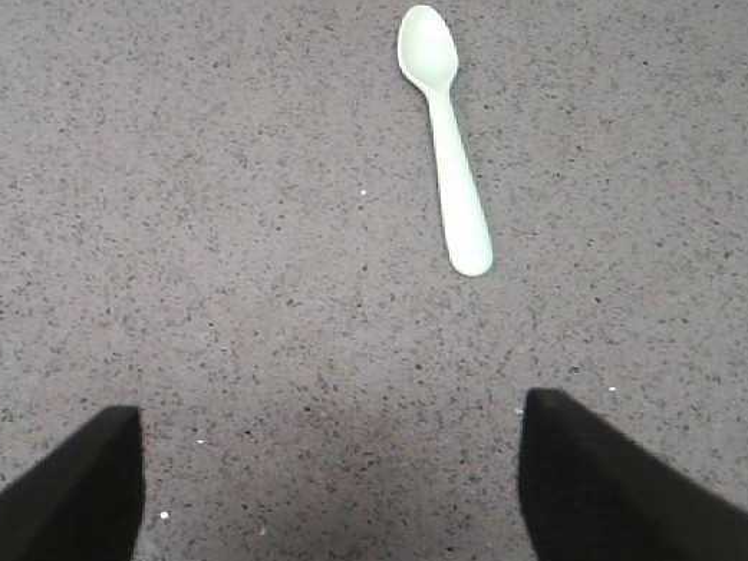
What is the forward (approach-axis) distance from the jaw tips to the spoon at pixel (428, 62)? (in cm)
29.6 cm.
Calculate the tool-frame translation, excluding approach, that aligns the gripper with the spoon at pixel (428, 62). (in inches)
Right: 2.3 in, up: 1.3 in.
